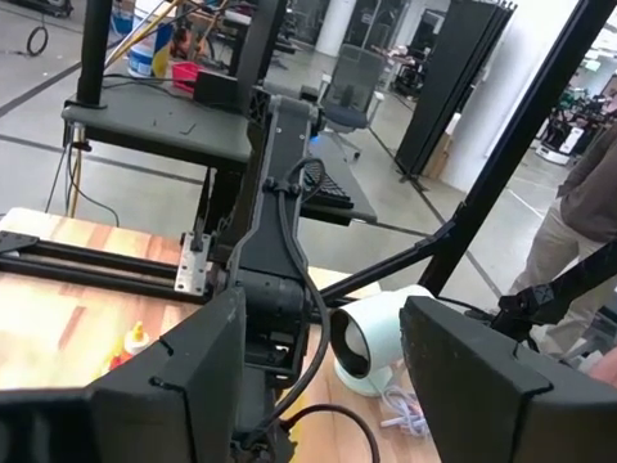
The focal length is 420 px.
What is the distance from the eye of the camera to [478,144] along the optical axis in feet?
13.494

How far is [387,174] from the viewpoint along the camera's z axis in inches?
169.41

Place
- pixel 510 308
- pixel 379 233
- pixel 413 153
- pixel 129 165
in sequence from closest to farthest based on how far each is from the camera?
pixel 510 308 → pixel 129 165 → pixel 379 233 → pixel 413 153

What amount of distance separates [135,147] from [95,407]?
0.970m

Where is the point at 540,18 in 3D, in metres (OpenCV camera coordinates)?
(1.927, -1.772, 3.540)

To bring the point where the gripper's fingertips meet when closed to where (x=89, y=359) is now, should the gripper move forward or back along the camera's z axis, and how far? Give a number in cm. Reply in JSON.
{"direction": "forward", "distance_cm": 44.4}

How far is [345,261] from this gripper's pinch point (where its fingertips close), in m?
2.592

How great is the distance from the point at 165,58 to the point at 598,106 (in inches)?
206.40

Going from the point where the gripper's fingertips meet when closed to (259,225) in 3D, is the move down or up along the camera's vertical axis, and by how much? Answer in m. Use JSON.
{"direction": "up", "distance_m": 0.025}

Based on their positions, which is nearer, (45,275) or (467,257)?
(45,275)

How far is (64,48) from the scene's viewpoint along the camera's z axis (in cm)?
438.0

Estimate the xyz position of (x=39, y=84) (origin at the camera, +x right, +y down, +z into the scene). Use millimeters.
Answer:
(-2288, -1250, 3416)

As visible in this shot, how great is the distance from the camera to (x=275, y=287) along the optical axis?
33.0 cm

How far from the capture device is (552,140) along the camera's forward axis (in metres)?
5.393

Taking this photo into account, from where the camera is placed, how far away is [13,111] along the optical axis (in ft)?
9.400

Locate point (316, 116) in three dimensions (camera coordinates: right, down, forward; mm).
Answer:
(8, -119, 434)

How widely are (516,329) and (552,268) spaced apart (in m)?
1.364

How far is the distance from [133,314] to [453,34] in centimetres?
387.3

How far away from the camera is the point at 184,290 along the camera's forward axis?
702 millimetres

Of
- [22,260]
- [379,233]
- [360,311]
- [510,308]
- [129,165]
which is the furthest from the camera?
[379,233]

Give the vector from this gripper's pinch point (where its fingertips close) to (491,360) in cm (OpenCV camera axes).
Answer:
(2.5, 0.1, -4.1)

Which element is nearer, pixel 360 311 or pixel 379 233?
pixel 360 311

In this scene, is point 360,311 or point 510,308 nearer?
point 360,311

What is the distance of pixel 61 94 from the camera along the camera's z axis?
338.9 centimetres

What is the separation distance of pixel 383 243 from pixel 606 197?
59.09 inches

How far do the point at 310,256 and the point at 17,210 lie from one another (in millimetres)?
1935

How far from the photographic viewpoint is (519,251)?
3728 millimetres
